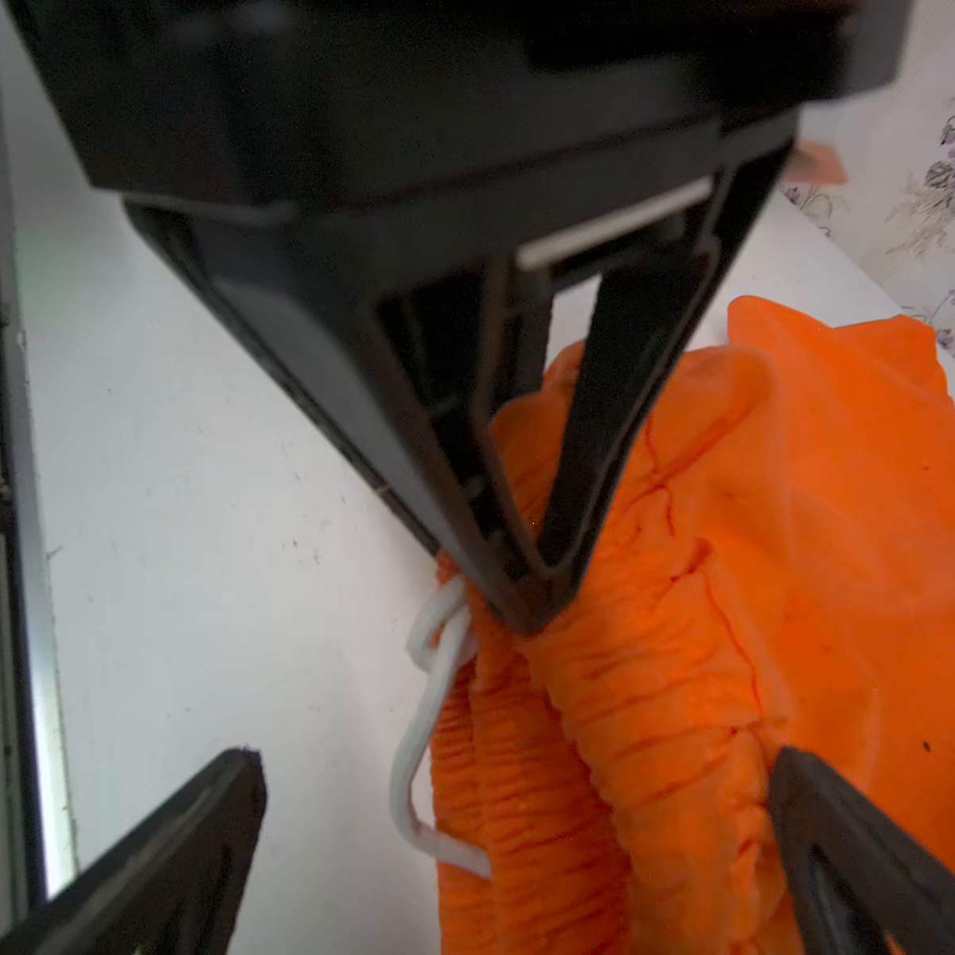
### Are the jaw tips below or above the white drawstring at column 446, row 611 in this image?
Below

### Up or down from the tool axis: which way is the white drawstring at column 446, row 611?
Up

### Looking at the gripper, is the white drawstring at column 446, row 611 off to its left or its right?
Left

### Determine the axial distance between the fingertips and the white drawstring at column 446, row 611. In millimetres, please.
17 millimetres

